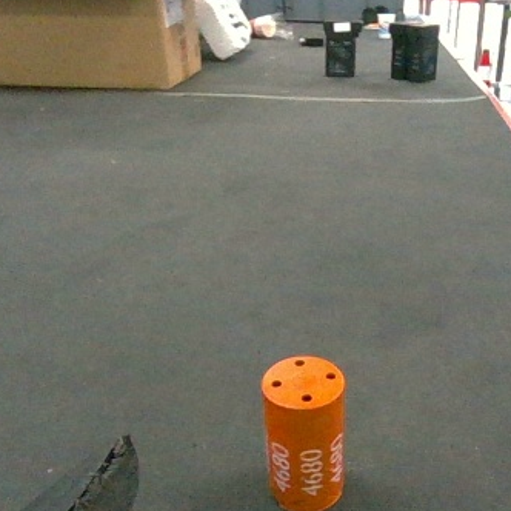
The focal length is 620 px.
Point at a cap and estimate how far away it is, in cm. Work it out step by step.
Location: (303, 380)
Edges: (262, 382), (344, 382)
Span in the image = 344 - 262 = 82 px
Actual span ≈ 4.3 cm
Distance from the camera = focal length × actual span / span in the image = 620 × 4.3 / 82 = 32.5 cm
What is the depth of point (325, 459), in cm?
32.8
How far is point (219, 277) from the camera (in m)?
0.599
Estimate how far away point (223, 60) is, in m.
1.803
